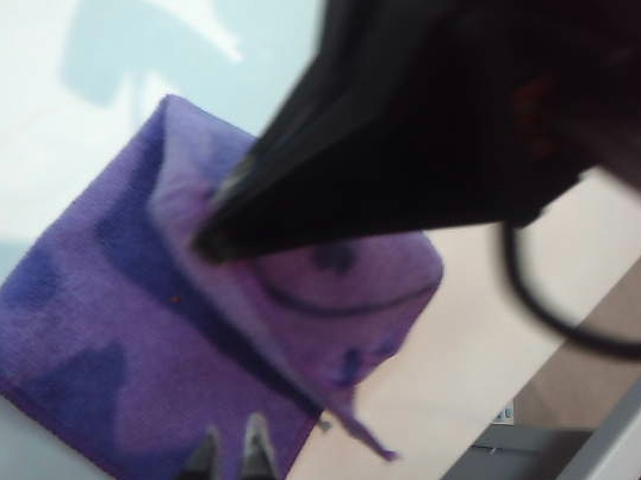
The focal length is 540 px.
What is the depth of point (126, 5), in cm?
27.5
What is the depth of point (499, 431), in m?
0.59
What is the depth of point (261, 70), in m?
0.29
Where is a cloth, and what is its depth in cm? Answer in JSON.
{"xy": [128, 344], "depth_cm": 23.7}
